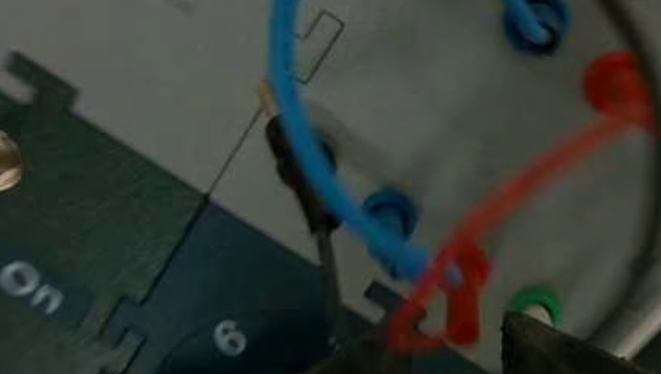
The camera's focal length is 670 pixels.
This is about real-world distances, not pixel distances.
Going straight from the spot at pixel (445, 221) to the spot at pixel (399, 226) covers 0.01 m.
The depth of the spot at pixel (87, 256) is 0.18 m.
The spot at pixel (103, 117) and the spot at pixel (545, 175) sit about 0.10 m from each other.
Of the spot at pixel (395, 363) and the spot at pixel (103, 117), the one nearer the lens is the spot at pixel (395, 363).
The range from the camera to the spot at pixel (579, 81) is 0.14 m.
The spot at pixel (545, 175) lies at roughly 0.15 m from the camera.
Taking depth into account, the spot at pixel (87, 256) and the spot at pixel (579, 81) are 0.13 m apart.
